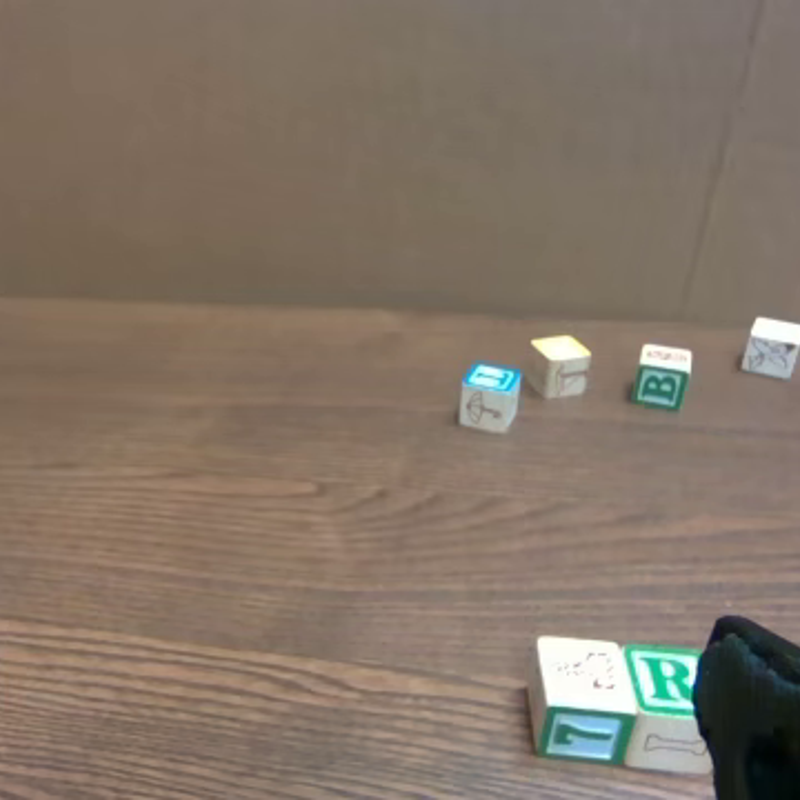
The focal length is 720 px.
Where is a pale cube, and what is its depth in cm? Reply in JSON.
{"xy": [778, 336], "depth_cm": 47.8}
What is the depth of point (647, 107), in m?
0.509
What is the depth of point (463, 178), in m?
0.560
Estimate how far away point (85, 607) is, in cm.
33.1
